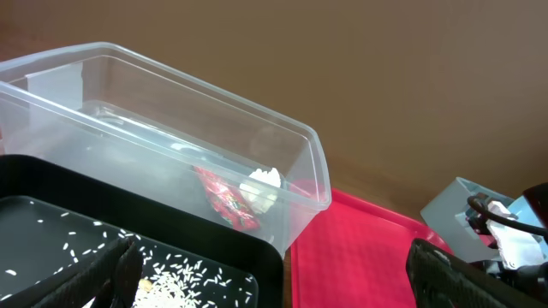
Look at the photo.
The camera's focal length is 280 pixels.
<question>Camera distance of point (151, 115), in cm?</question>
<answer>41.1 centimeters</answer>
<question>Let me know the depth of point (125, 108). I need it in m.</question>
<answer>0.406 meters</answer>
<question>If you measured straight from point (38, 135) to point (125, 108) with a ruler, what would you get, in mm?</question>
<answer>175 millimeters</answer>
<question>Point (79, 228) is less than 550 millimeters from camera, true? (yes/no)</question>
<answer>Yes</answer>
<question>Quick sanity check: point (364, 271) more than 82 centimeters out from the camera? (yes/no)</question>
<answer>No</answer>
